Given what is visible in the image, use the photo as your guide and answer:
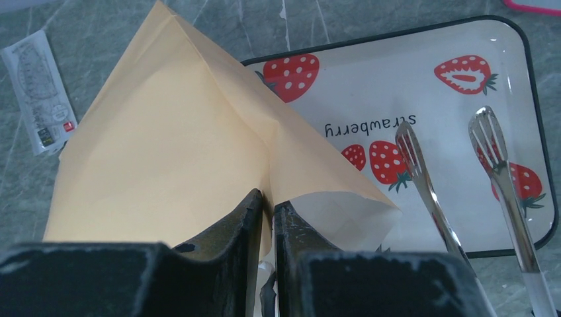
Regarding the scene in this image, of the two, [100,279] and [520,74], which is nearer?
[100,279]

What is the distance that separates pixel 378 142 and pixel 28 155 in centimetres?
50.5

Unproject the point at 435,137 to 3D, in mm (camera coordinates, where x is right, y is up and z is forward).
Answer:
(184, 28, 334)

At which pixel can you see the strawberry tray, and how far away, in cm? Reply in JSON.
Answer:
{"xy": [410, 79], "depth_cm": 34.2}

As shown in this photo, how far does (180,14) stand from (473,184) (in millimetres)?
435

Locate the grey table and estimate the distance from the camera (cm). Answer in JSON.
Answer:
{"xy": [231, 20], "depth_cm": 38.2}

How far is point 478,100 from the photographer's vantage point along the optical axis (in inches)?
12.94

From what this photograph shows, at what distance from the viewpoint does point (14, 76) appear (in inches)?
17.01

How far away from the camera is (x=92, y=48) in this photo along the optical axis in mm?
415

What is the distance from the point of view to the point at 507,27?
1.068 ft

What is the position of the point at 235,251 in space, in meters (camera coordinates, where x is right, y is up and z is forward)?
(-0.011, -0.022, 0.069)

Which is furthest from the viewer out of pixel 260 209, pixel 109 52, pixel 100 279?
pixel 109 52

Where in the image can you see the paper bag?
[165,145]

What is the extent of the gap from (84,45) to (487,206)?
1.897 feet

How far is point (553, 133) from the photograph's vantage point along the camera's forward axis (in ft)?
1.040

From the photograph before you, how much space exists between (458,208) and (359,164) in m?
0.122

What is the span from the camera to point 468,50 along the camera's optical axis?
33.2 cm

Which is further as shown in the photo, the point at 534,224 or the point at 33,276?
the point at 534,224

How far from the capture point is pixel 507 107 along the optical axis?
32.3cm

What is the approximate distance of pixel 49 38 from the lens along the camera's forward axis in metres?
0.427
